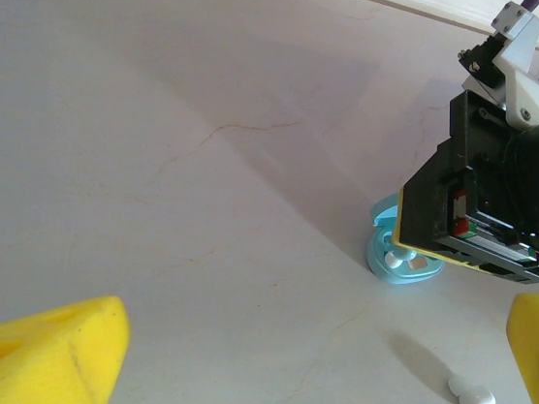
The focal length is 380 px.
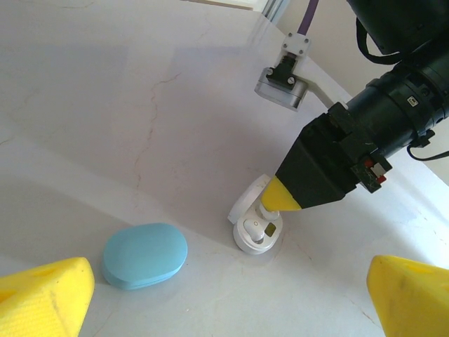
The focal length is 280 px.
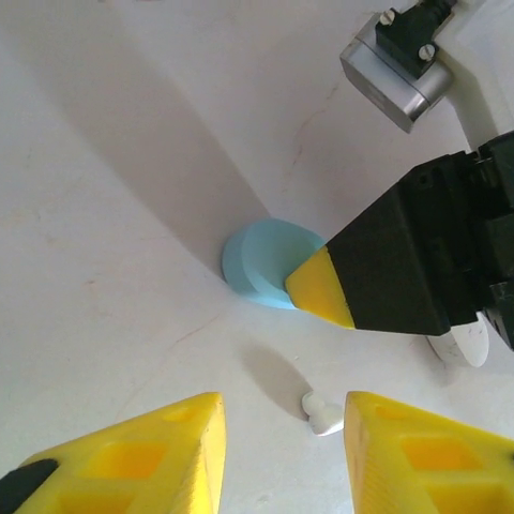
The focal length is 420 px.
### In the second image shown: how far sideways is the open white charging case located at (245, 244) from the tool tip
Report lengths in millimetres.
Something like 16 mm to the right.

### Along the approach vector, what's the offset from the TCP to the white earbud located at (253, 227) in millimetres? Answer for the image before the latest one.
The white earbud located at (253, 227) is 133 mm ahead.

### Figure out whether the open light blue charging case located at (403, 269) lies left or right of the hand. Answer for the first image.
Pretty sure it's right.

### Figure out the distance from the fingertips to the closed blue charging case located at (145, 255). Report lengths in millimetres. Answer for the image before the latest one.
Close to 113 mm.

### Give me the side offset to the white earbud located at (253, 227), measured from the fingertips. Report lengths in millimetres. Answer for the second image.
About 24 mm to the right.

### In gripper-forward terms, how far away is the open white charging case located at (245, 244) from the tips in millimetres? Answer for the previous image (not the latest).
The open white charging case located at (245, 244): 122 mm.

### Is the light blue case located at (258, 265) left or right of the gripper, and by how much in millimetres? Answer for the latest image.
Close to 11 mm to the left.

